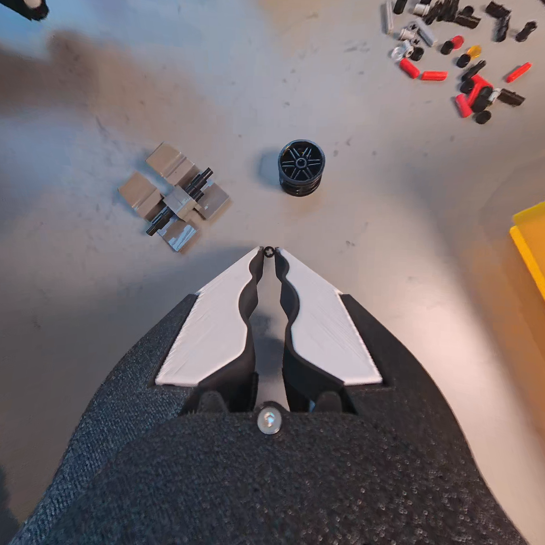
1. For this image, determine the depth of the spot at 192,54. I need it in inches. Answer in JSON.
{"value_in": 7.3}
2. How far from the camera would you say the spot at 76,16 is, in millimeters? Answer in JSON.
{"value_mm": 197}
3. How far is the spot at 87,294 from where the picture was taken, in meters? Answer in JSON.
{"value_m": 0.170}
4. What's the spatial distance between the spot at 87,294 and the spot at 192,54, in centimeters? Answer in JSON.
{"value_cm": 20.6}
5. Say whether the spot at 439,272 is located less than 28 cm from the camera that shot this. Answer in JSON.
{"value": true}
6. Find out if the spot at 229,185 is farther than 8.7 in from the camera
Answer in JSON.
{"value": false}
